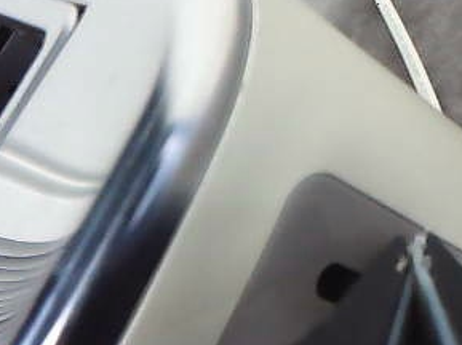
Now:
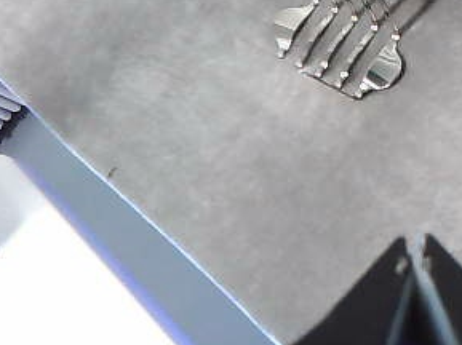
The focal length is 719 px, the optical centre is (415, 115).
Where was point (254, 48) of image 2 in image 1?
out of view
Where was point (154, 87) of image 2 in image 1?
out of view
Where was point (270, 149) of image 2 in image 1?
out of view
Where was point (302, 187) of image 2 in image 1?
out of view
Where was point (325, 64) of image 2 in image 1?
out of view
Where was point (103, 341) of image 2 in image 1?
out of view
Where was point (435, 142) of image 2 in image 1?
out of view
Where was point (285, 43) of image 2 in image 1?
out of view
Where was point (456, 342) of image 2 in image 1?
on the gripper
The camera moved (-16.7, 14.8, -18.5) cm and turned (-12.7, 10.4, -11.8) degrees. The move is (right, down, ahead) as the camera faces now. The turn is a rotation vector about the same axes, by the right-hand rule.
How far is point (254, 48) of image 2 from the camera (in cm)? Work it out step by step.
In image 1: out of view, so can't triangulate
Depth by eye: about 52.7 cm
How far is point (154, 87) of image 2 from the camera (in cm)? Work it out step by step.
In image 1: out of view, so can't triangulate
Depth by eye: about 54.8 cm
